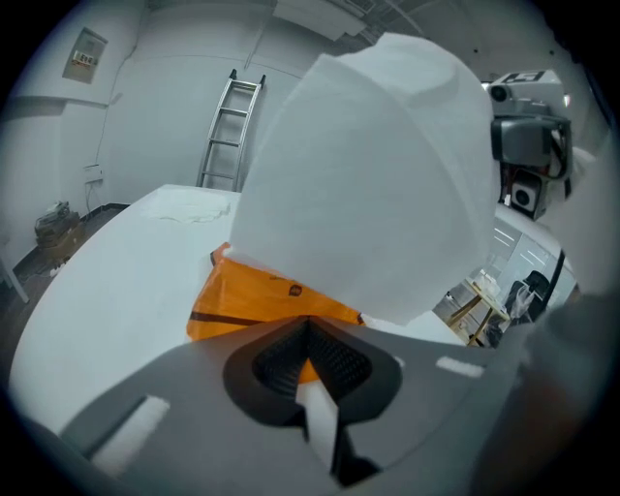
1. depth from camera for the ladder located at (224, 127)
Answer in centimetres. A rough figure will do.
I'd estimate 117cm.
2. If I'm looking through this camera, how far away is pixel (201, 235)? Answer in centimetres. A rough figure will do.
Estimated at 23cm.
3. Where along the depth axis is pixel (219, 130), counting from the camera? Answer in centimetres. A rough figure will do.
I'd say 117cm.
